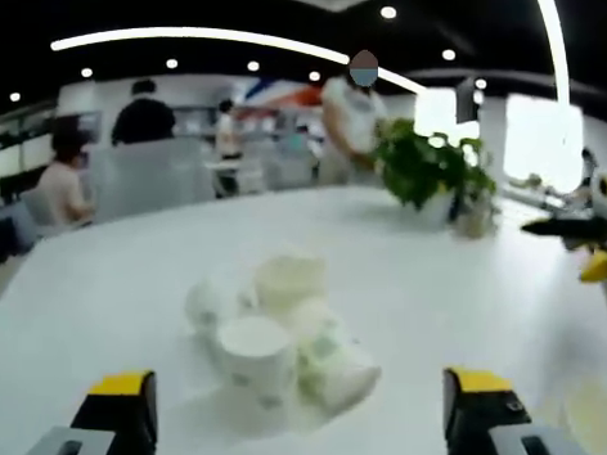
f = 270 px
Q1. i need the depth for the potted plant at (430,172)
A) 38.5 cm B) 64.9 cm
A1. B

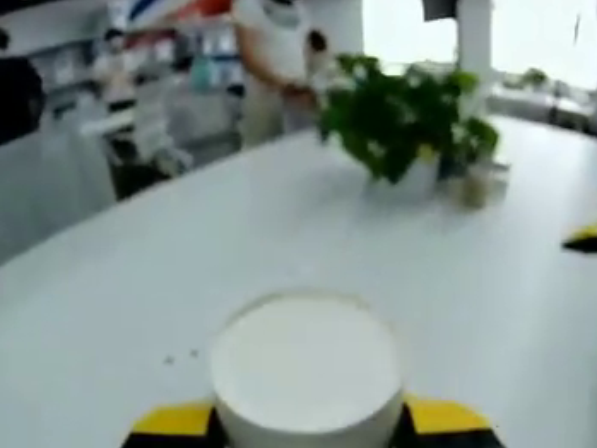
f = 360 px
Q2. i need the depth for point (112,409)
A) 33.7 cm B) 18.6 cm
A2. A

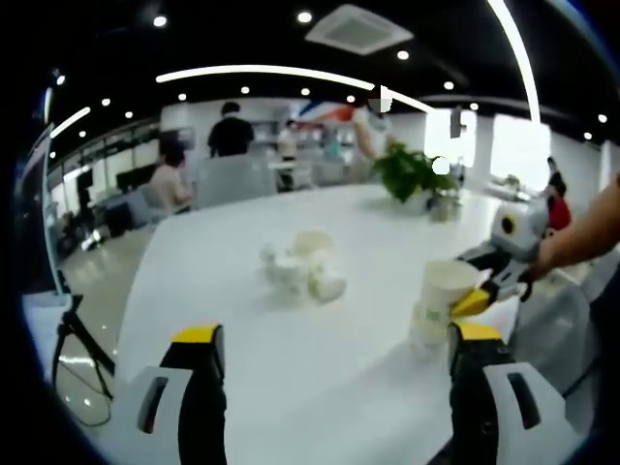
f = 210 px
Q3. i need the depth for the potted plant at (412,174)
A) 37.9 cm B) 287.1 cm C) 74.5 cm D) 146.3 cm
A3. C

